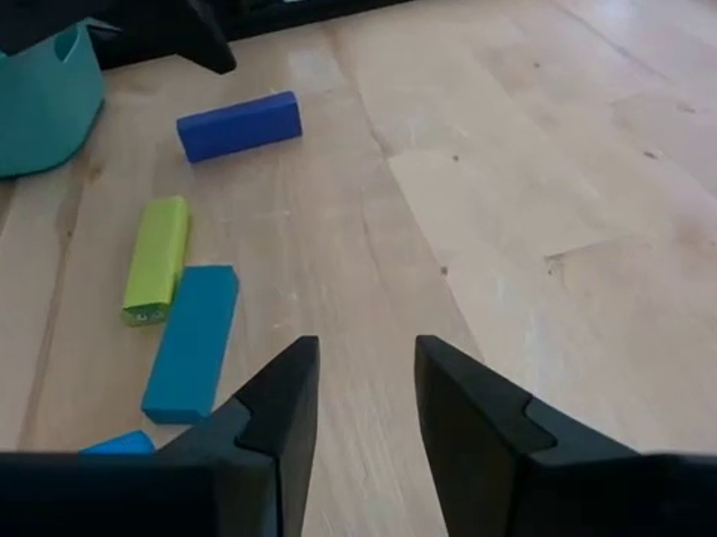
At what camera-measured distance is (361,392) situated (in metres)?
0.19

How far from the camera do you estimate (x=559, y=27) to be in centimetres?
37.8

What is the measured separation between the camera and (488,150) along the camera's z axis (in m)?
0.29

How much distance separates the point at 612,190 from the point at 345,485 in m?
0.20

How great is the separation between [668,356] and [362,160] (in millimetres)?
180

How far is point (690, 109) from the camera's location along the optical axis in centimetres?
29.6

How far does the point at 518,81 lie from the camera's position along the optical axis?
33.3 centimetres

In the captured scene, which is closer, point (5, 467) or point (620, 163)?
point (5, 467)

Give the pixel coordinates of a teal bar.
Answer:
[193,341]

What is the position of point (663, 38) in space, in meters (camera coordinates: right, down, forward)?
(0.210, -0.159, 0.353)

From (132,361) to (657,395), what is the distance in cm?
21.1

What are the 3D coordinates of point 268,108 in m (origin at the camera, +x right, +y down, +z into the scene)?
(-0.056, -0.098, 0.296)

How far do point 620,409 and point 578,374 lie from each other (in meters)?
0.02

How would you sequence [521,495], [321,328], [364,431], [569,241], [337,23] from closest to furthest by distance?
[521,495]
[364,431]
[321,328]
[569,241]
[337,23]

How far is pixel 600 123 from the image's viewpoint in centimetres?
29.5

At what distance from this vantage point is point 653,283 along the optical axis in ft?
0.71

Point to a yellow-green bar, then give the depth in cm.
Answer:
(157, 259), 23.2 cm

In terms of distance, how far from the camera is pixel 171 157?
1.021ft

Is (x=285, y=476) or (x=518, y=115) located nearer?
(x=285, y=476)
